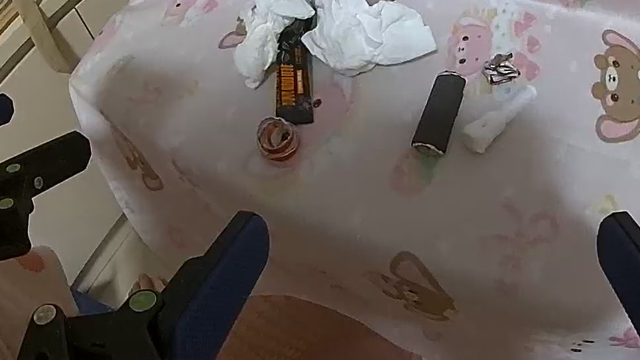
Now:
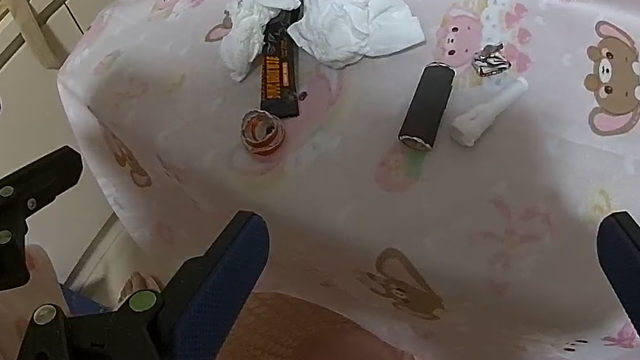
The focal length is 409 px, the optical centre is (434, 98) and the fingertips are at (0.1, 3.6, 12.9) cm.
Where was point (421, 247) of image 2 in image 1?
[434, 251]
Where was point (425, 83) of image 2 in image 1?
[437, 92]
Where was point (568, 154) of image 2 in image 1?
[576, 160]
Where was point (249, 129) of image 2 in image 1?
[265, 135]
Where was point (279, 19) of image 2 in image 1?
[293, 27]
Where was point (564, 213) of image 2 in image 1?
[571, 216]
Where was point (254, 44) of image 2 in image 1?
[268, 51]
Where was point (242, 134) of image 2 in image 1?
[258, 140]
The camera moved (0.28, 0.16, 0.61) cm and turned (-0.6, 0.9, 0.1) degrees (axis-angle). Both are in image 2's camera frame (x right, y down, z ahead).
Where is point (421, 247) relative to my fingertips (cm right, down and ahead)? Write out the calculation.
Same point in image 1: (434, 251)
Lens distortion: small
With the camera's turn undone = (434, 251) rotated by (0.6, -0.9, -0.1) degrees = (428, 246)
Parallax in x = 428 - 421 = 7 px, too small to triangulate
Depth by eye: about 16.7 cm
Right of the camera: about -0.6 cm
Down from the camera: about 6.4 cm
Offset = (right, down, depth) - fingertips = (-0.6, 6.4, 16.7) - (0.1, 3.6, 12.9) = (-0.7, 2.8, 3.8) cm
Between the fingers? no
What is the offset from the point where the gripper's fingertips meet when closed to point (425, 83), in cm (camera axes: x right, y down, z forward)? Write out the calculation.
Same point in image 1: (437, 92)
Lens distortion: small
With the camera's turn undone = (437, 92) rotated by (0.6, -0.9, -0.1) degrees = (431, 88)
Parallax in x = 431 - 425 = 6 px, too small to triangulate
Depth by eye: about 21.7 cm
Right of the camera = (x - centre x) * depth / focal length = (425 - 434) * 21.7 / 409 = -0.5 cm
Down from the camera = (y - centre y) * depth / focal length = (83 - 98) * 21.7 / 409 = -0.8 cm
Offset = (right, down, depth) - fingertips = (-0.5, -0.8, 21.7) - (0.1, 3.6, 12.9) = (-0.6, -4.4, 8.8) cm
Between the fingers? no
